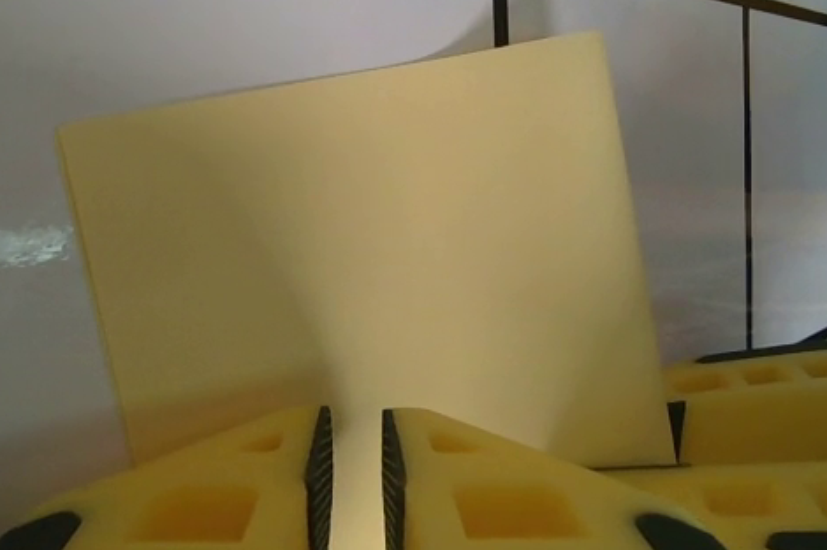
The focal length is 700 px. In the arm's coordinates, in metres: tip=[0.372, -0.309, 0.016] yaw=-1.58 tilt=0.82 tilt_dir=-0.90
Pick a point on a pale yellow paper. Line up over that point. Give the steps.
Pale yellow paper: at (407, 234)
Going straight down, the gripper lands at: (329, 426)
Gap right in the image ≈ 0.015 m
Gap up in the image ≈ 0.027 m
Image right, in the arm's axes = (cos(yaw), sin(yaw)) = (cos(-1.58), sin(-1.58)) = (-0.009, -1.000)
Image up, in the arm's axes = (-sin(yaw), cos(yaw)) = (1.000, -0.009)
Move = gap right · image right + gap up · image up = 0.015 · (-0.009, -1.000) + 0.027 · (1.000, -0.009) = (0.027, -0.015) m
Target = tip + move = (0.372, -0.309) + (0.027, -0.015) = (0.399, -0.324) m
Distance to move = √(0.027² + (-0.015)²) = 0.031 m
Lined up to begin with (within 0.02 m)? 0.031 ≥ 0.02, so no
